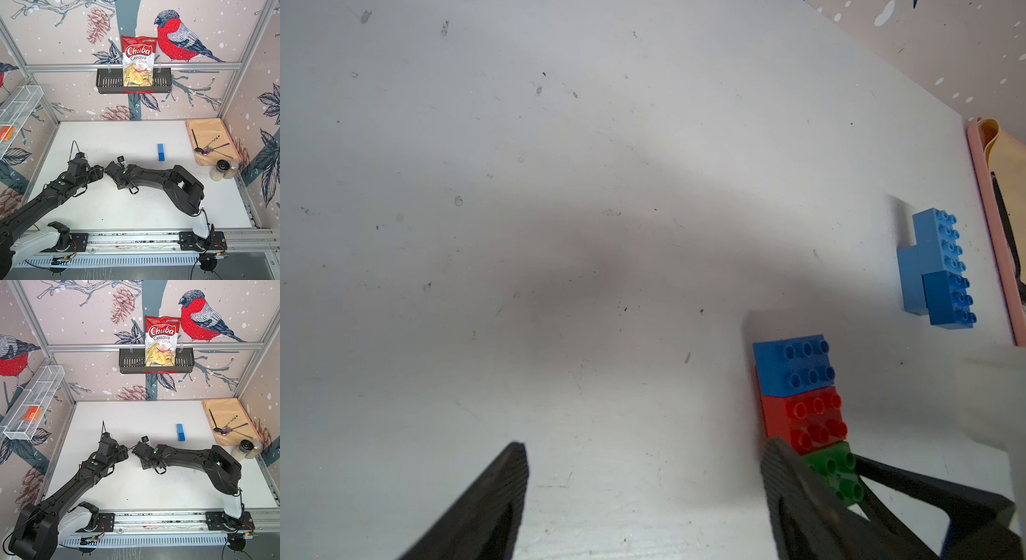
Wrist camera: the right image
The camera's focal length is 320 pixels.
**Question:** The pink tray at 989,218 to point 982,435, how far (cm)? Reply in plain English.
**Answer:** In the real scene, the pink tray at 989,218 and point 982,435 are separated by 29.8 cm, point to point.

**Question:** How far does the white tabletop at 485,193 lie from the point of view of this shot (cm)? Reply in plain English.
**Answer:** The white tabletop at 485,193 is at a depth of 18.6 cm.

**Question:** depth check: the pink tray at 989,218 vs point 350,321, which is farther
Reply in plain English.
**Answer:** Between the pink tray at 989,218 and point 350,321, the greater distance from the camera belongs to the pink tray at 989,218.

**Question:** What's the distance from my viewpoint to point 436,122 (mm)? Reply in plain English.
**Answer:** The camera sees point 436,122 at a depth of 182 mm.

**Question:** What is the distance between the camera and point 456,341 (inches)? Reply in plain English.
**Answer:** The distance between the lens and point 456,341 is 6.5 in.

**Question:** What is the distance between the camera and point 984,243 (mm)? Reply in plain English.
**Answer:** The range from the camera to point 984,243 is 456 mm.

